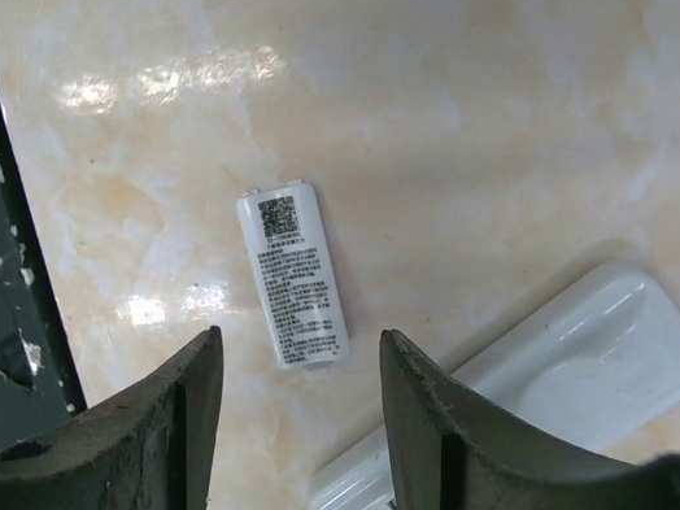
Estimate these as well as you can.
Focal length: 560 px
**Tell me which of the spot at (266,418) and the spot at (552,166) sits nearer to the lens. Tell me briefly.**
The spot at (552,166) is nearer the lens.

**What's the distance to the spot at (53,203) from the camera position? Tell me briefly.**
16.8cm or so.

**How far off is the spot at (305,293) from whoever took this picture? Tell me briefly.**
The camera is 17.7cm from the spot at (305,293).

**How far apart are the spot at (247,408) and the spot at (335,375) in real space, point to point? Tell me briefly.**
Close to 3.3cm.

